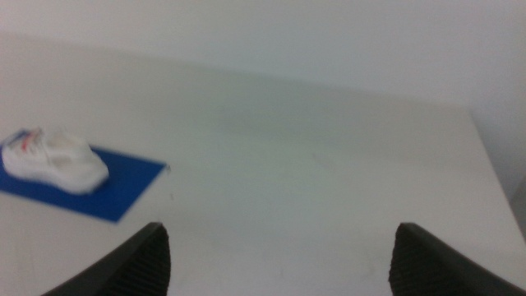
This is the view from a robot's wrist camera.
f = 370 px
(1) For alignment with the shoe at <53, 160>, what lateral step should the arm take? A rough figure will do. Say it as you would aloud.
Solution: Left by twenty-three centimetres
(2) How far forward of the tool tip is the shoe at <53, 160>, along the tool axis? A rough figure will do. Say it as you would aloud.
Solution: Twenty-six centimetres
